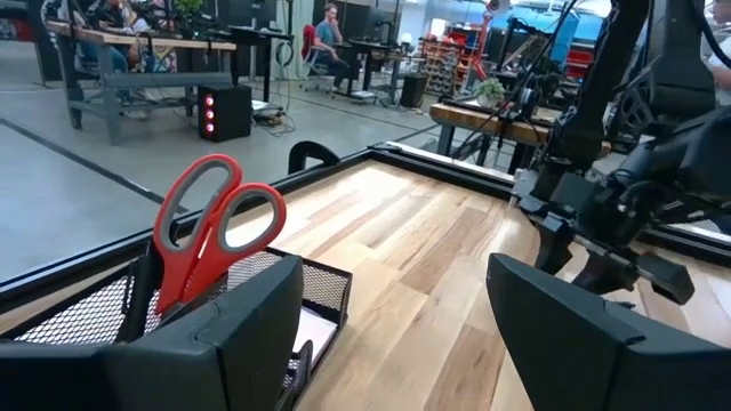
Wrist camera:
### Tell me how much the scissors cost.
I can't tell the price of the scissors from the photo.

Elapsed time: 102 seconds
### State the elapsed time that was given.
The elapsed time given is 102 seconds.

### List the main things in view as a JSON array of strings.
["scissors", "black mesh organizer", "wooden tabletop", "black robot arm", "black gripper fingers", "workbenches", "seated person", "potted plant"]

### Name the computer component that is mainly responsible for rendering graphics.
The GPU (graphics processing unit)

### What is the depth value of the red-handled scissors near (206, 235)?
about 0.7 feet

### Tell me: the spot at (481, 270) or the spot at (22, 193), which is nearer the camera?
the spot at (481, 270)

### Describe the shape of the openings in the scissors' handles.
Rounded, elongated loops

